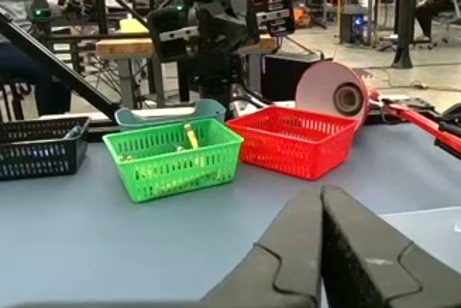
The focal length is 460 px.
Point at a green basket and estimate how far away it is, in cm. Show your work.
Location: (171, 157)
Edge pixels: (117, 169), (241, 142)
Apparent span = √((241 − 117)² + (169 − 142)²) = 127 px
Physical span ≈ 14.4 cm
Depth = focal length × physical span / apparent span = 460 × 14.4 / 127 = 52.2 cm
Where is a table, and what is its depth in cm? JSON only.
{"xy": [174, 245], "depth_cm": 44.5}
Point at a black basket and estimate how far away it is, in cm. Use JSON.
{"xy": [26, 149], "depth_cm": 58.2}
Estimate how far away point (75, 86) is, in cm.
71.9
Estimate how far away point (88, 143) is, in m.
0.734
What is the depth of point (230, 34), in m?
0.535
